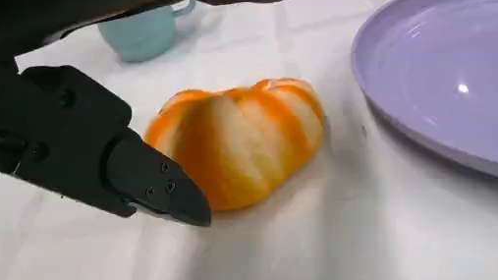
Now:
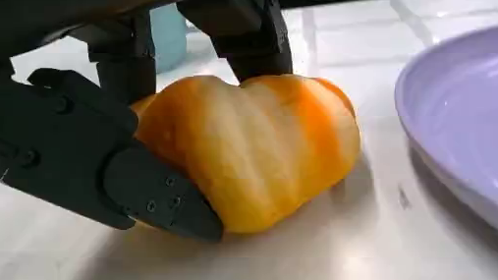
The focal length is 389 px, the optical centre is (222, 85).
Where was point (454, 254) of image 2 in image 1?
[397, 163]
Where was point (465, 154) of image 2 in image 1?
[402, 94]
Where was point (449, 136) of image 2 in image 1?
[391, 82]
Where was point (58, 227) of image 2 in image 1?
hidden
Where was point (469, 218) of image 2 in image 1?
[406, 138]
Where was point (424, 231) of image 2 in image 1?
[379, 152]
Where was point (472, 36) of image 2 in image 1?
[403, 1]
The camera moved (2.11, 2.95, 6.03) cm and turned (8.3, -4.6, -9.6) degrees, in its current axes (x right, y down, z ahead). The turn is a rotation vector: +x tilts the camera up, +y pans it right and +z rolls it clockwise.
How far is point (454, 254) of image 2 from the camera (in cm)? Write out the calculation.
Same point in image 1: (397, 163)
Lens distortion: small
With the camera's turn undone = (397, 163) rotated by (-8.3, 4.6, 9.6) degrees = (423, 262)
Shift in x = 423 - 454 = -31 px
Pixels from centre = 423 - 222 = 201 px
Depth = (focal length * move right - pixels from centre * move ahead) / shift = (389 * 2.11 - 201 * 6.03) / (-31) = (820.79 - 1212.03) / (-31) = -391.24 / (-31) = 12.6 cm
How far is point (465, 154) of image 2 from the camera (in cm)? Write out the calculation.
Same point in image 1: (402, 94)
Lens distortion: small
With the camera's turn undone = (402, 94) rotated by (-8.3, 4.6, 9.6) degrees = (436, 187)
Shift in y = 187 - 154 = 33 px
Pixels from centre = 187 - 85 = 102 px
Depth = (focal length * move down - pixels from centre * move ahead) / shift = (389 * 2.95 - 102 * 6.03) / 33 = (1147.55 - 615.06) / 33 = 532.49 / 33 = 16.1 cm
